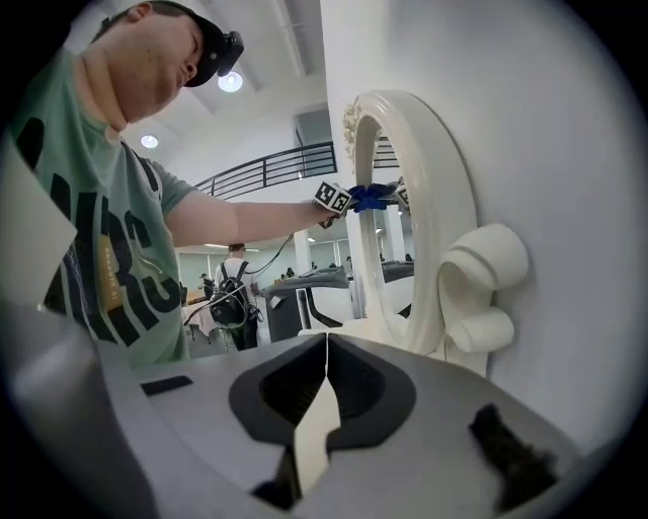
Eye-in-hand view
A string stretched from the surface at (211, 167) to the surface at (248, 167) would measure 1.20 metres.
A string stretched from the surface at (219, 147) to the surface at (256, 135) would measure 1.09 metres.
A string stretched from the surface at (411, 193) to the surface at (269, 160) would measure 3.71 metres.
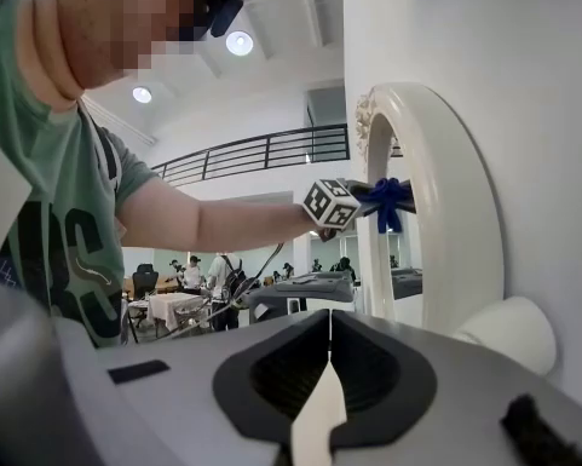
A string stretched from the surface at (298, 264) to the surface at (301, 210) would measure 2.48 metres.
A string stretched from the surface at (291, 185) to the surface at (291, 310) would measure 2.32 metres.
A string stretched from the surface at (222, 241) to the surface at (228, 159) would measure 3.77 metres.
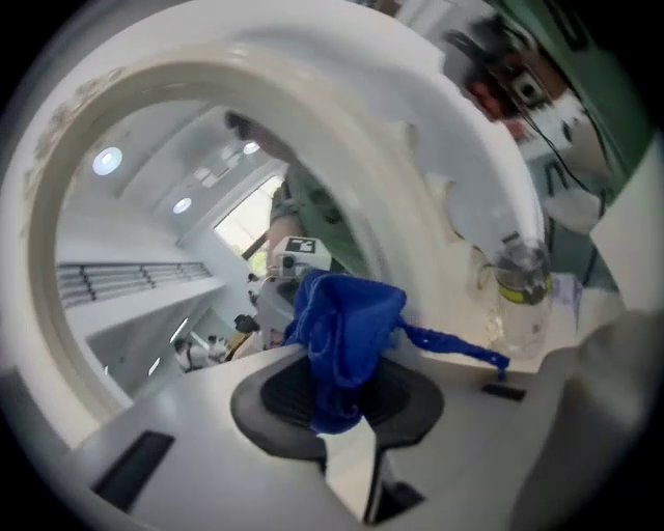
A string stretched from the surface at (360, 370) to the surface at (393, 325) would measure 0.03 metres.
A string stretched from the surface at (347, 279) to the surface at (382, 372) would measure 0.06 metres.
A string stretched from the surface at (327, 404) to the surface at (376, 345) would measure 0.05 metres.
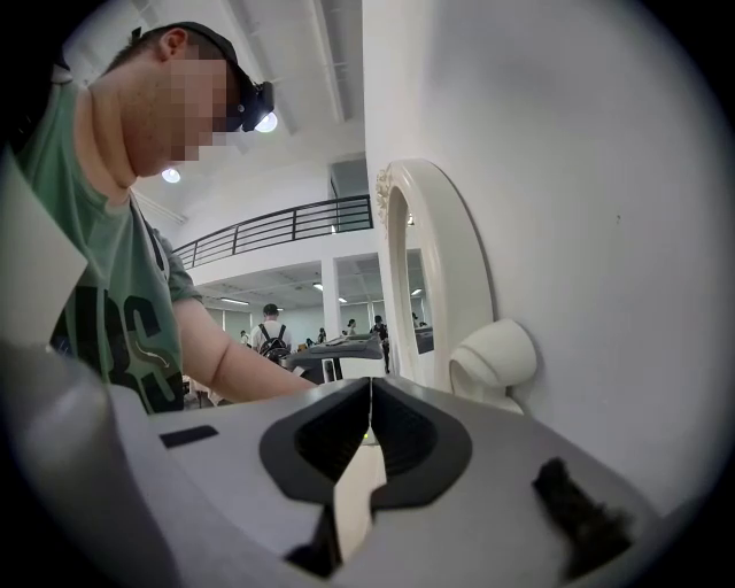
A string stretched from the surface at (264, 145) to the surface at (267, 257) would measure 2.99 metres.
A string stretched from the surface at (226, 209) to the surface at (283, 183) would measure 1.56 metres.
A string stretched from the surface at (330, 145) to the surface at (366, 349) would measure 4.34 metres.
